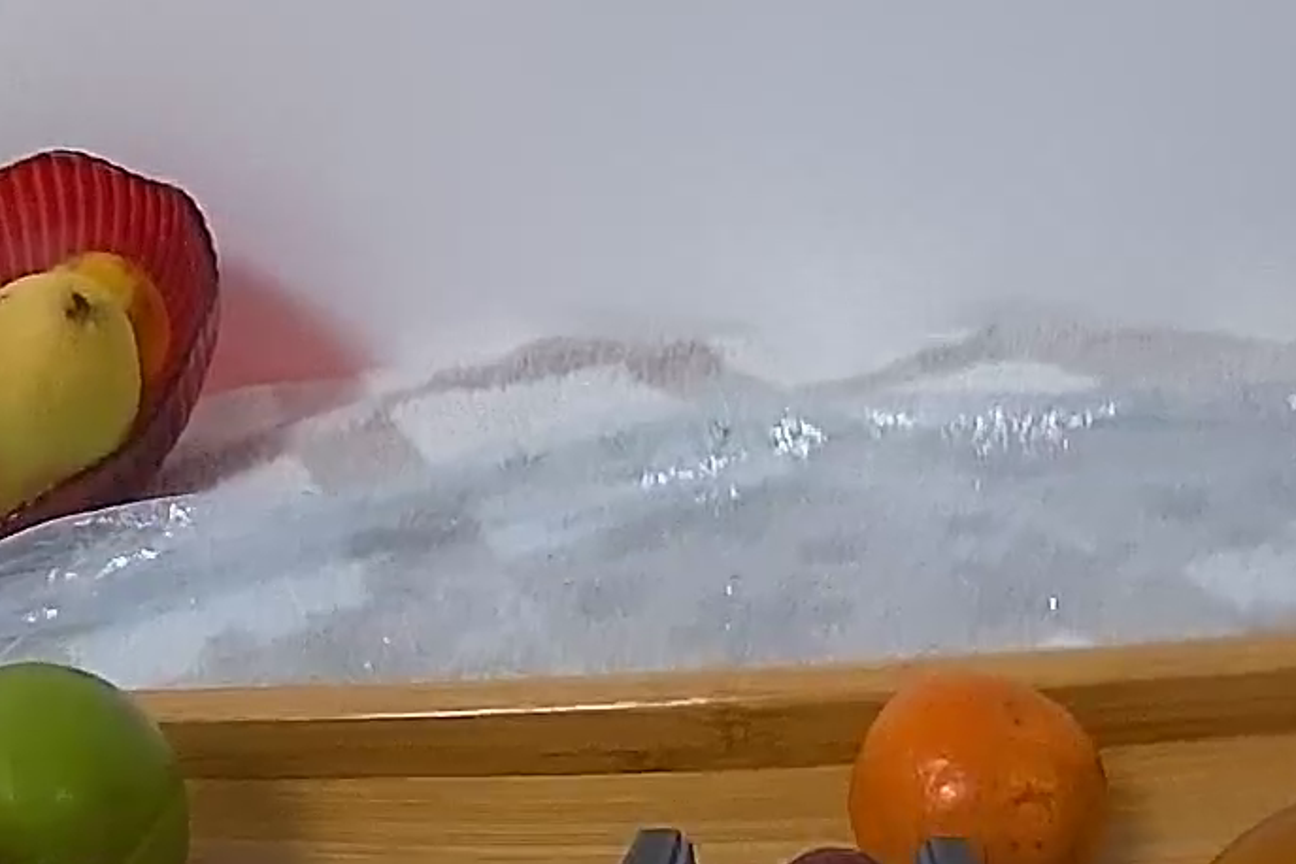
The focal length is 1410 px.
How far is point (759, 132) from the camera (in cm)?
55.0
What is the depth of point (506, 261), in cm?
59.0
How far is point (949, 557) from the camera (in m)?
0.358
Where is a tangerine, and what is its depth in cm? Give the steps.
Position in the image: (995, 764)
Endpoints: (863, 741), (1100, 835)
Size in the image = √((1100 − 863)² + (835 − 741)²) = 255 px
True size ≈ 4.0 cm
Distance from the camera = focal length × true size ÷ size in the image = 1410 × 4.0 ÷ 255 = 22.1 cm
